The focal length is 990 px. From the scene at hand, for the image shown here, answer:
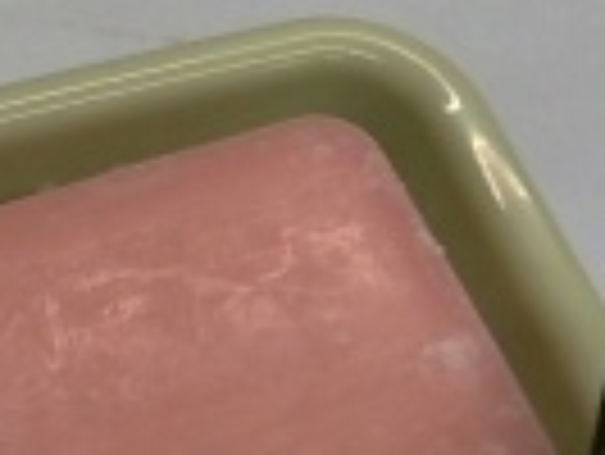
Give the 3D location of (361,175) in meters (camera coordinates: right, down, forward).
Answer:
(0.006, -0.005, 0.110)

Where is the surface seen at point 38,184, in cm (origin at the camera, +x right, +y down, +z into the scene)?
(-3.4, -0.6, 12.6)

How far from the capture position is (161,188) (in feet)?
0.339

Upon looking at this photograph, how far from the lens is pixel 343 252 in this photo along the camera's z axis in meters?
0.105

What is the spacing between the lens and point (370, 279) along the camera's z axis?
104mm

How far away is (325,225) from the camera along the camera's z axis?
10.6 centimetres

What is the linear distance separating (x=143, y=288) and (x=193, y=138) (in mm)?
41

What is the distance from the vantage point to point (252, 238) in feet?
0.337

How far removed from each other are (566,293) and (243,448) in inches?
1.97

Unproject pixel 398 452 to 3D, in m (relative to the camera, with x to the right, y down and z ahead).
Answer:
(0.008, 0.021, 0.096)

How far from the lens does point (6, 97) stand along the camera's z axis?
0.120m

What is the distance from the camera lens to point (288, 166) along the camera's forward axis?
0.109 metres

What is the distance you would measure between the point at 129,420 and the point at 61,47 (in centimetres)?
9.2

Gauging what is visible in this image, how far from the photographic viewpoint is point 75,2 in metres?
0.170

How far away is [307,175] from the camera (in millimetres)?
108

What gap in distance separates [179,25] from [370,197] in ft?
0.251
